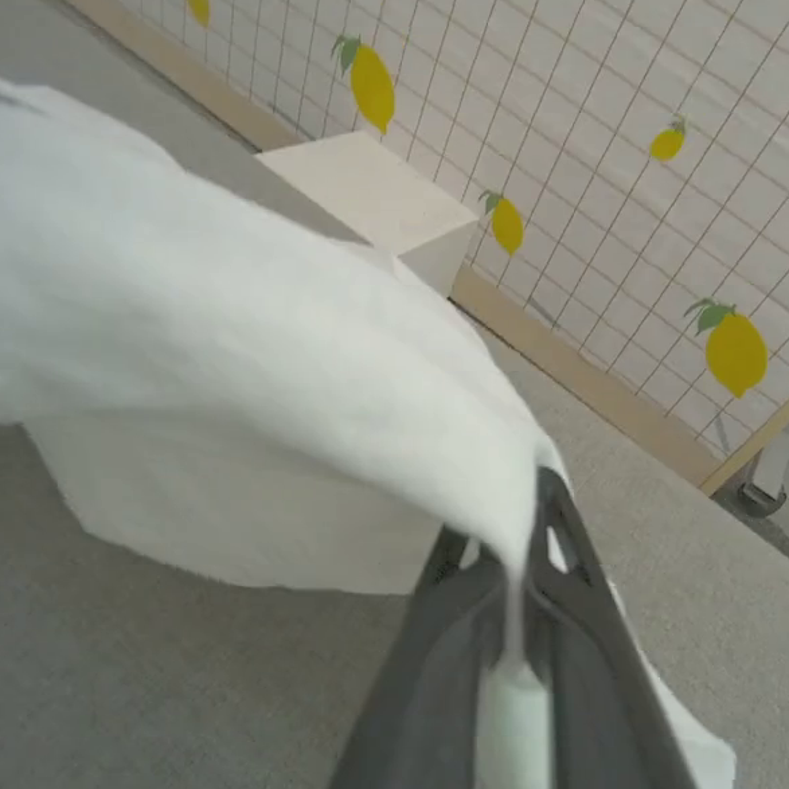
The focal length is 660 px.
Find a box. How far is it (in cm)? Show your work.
Pixel: (381, 195)
Edge pixels: (309, 143), (463, 258)
Apparent size = sqrt((463 - 309)^2 + (258 - 143)^2) = 192 px
True size: about 25.0 cm
Depth = focal length * true size / apparent size = 660 * 25.0 / 192 = 85.9 cm
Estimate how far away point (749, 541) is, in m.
0.352
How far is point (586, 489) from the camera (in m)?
0.320
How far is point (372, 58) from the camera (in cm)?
87.6
